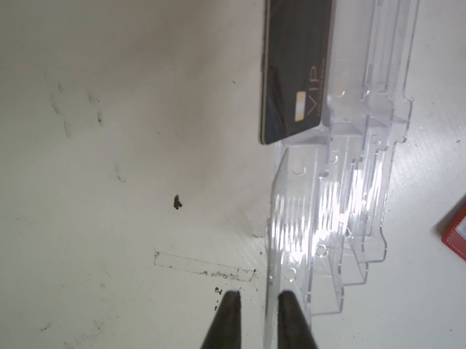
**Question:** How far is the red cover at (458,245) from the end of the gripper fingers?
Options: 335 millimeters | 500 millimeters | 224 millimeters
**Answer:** 224 millimeters

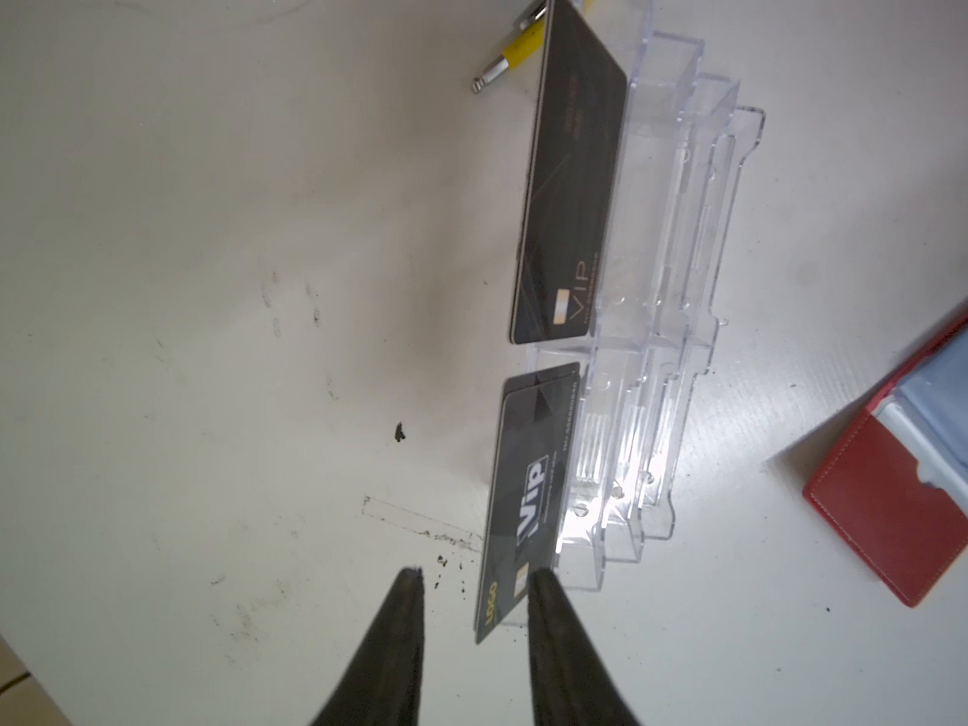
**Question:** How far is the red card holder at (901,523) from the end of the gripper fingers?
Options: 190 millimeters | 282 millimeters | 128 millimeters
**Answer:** 282 millimeters

